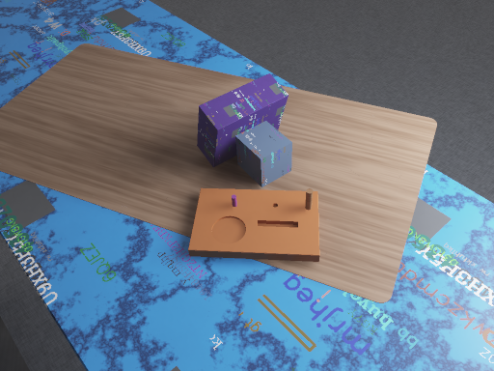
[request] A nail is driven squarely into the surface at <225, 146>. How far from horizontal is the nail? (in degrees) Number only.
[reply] 17
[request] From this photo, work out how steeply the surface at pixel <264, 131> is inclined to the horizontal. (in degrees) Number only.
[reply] 0
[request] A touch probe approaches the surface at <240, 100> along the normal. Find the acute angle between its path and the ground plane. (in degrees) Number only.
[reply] 73
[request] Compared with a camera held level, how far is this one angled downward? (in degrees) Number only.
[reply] 47
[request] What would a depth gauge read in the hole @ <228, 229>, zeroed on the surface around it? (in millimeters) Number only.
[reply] 3
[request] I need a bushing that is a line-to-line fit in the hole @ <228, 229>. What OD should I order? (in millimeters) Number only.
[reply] 44
